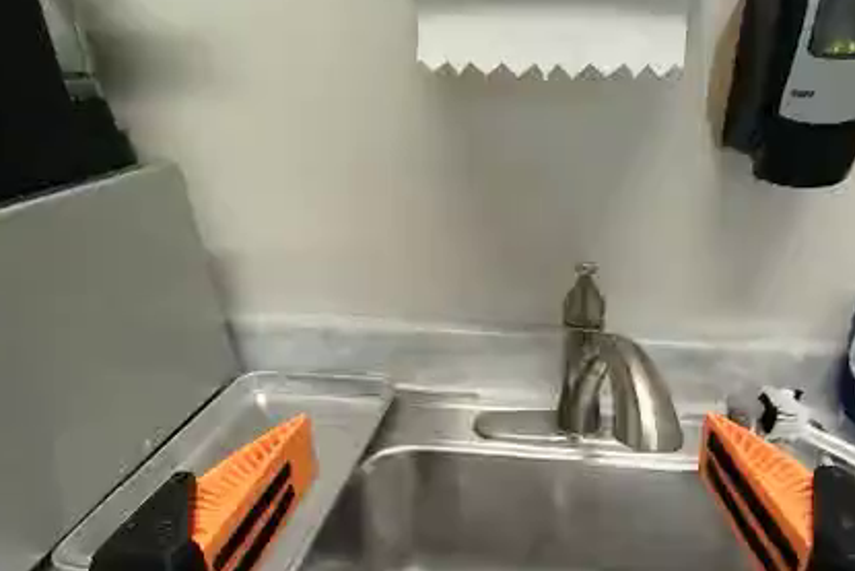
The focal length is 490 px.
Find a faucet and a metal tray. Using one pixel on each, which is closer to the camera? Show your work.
Faucet: at (637, 396), depth ≈ 36.8 cm
Metal tray: at (345, 407), depth ≈ 67.5 cm
Compare the depths: 36.8 < 67.5
Closer: faucet
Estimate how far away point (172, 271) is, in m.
0.561
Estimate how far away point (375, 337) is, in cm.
69.0
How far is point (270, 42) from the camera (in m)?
0.557
